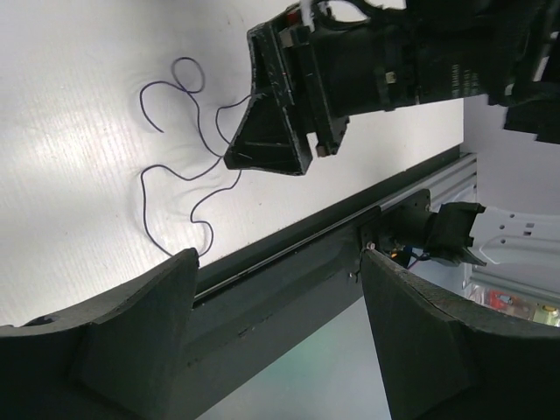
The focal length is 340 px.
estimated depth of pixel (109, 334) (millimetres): 74
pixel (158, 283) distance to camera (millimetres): 102
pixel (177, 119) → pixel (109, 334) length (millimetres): 279
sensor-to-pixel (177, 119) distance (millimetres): 320
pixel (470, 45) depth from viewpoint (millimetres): 173
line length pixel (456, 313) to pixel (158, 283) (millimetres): 80
